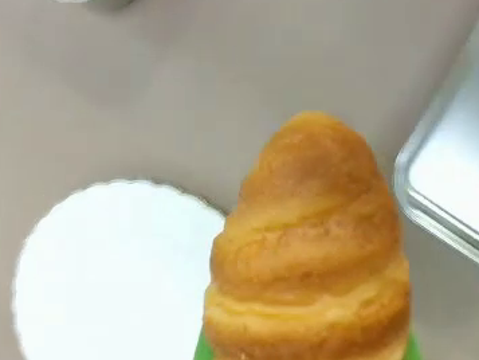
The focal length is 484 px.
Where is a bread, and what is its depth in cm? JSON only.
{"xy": [310, 291], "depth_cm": 10.2}
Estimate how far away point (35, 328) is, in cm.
36.0
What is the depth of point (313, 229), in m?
0.102
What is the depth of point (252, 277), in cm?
10.4
